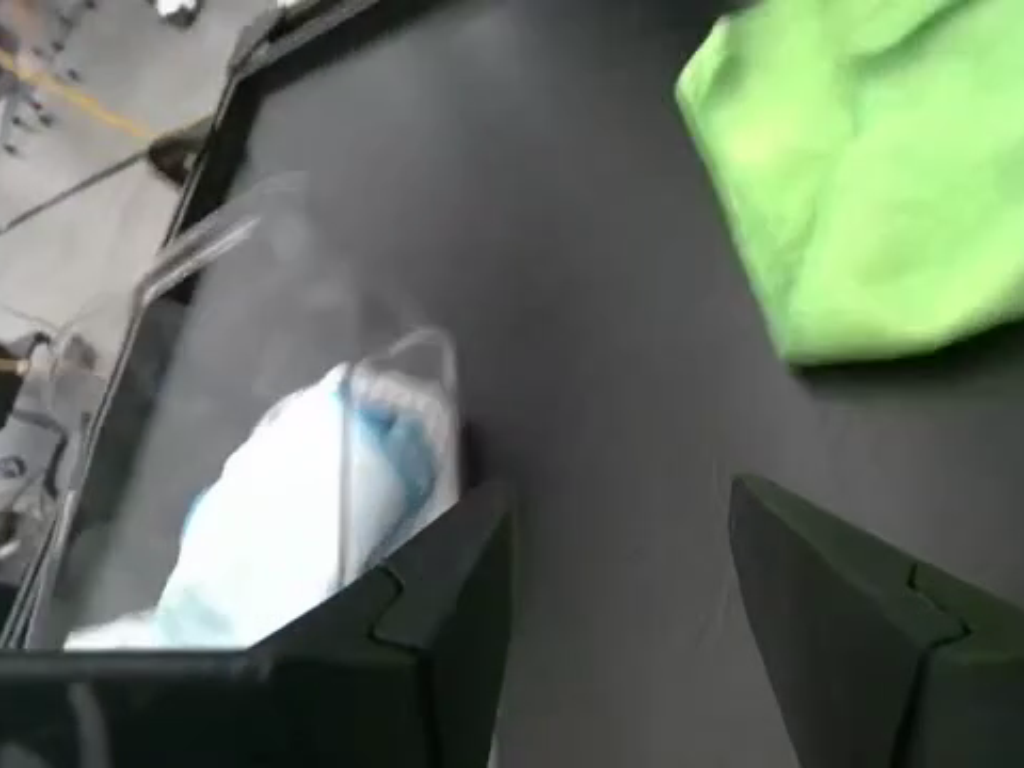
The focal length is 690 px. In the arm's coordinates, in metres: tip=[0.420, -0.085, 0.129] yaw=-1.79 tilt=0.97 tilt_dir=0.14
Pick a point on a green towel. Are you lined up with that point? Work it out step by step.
Green towel: at (944, 173)
Where the gripper would land if lowered vertically: (796, 650)
Error right in the picture ≈ 0.078 m
Error up in the picture ≈ 0.142 m
Picture right, in the arm's axes = (cos(yaw), sin(yaw)) = (cos(-1.79), sin(-1.79)) = (-0.217, -0.976)
Picture up, in the arm's axes = (-sin(yaw), cos(yaw)) = (0.976, -0.217)
Move = error right · picture right + error up · picture up = 0.078 · (-0.217, -0.976) + 0.142 · (0.976, -0.217) = (0.122, -0.107) m
New position = tip + move = (0.420, -0.085) + (0.122, -0.107) = (0.542, -0.192) m
Distance to move = √(0.122² + (-0.107)²) = 0.162 m
Lined up (within 0.02 m)? 0.162 ≥ 0.02, so no
